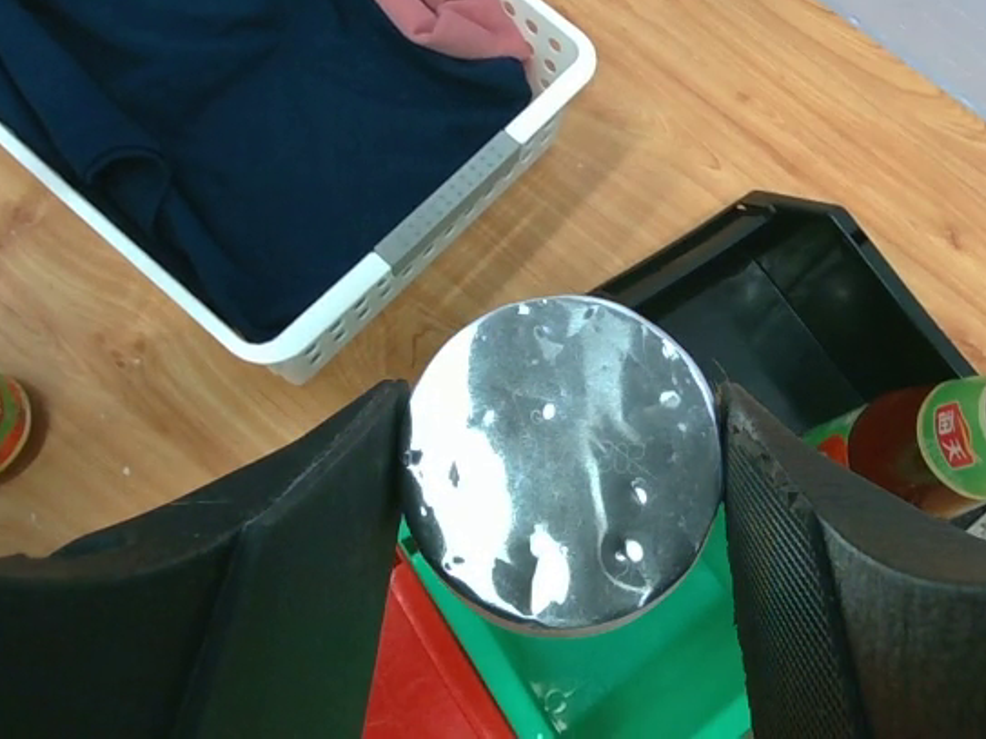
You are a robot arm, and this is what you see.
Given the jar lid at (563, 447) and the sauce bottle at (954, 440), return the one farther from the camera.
sauce bottle

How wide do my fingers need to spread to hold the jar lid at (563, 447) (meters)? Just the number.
0.05

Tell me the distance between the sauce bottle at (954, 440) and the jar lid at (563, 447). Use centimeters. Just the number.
18

